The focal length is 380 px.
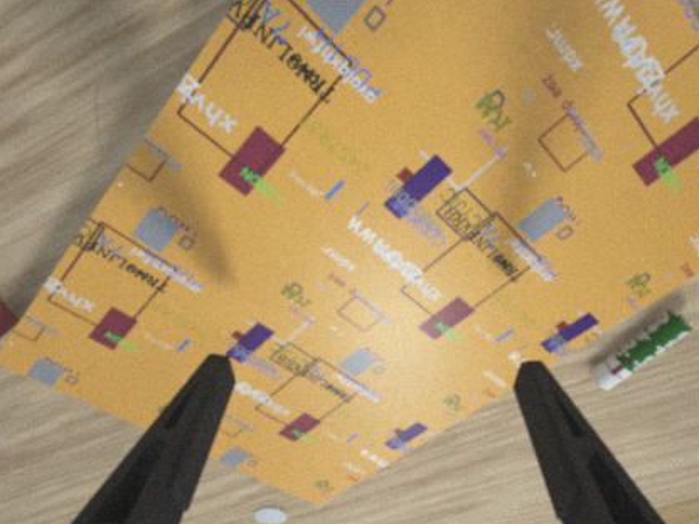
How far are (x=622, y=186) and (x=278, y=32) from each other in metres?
0.109

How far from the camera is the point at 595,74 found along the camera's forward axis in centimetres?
9.6

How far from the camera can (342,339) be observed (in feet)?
0.493

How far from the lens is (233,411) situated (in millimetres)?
175

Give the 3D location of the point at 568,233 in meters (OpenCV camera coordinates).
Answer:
(0.073, -0.010, 0.122)

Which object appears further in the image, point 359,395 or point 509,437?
point 509,437

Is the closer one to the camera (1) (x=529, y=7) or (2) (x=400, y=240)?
(1) (x=529, y=7)

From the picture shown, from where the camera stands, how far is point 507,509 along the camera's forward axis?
24.7 centimetres

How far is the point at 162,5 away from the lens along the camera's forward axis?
0.105 metres

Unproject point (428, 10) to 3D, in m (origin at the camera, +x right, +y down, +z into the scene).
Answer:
(0.020, -0.062, 0.090)

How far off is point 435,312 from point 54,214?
0.140 metres

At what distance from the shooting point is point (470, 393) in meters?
0.166

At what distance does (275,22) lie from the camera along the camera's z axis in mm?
93

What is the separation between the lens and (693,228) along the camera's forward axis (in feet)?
0.393

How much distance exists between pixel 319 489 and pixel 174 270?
14.4 centimetres

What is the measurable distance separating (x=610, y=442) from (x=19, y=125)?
296 mm

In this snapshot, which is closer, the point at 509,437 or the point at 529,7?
the point at 529,7
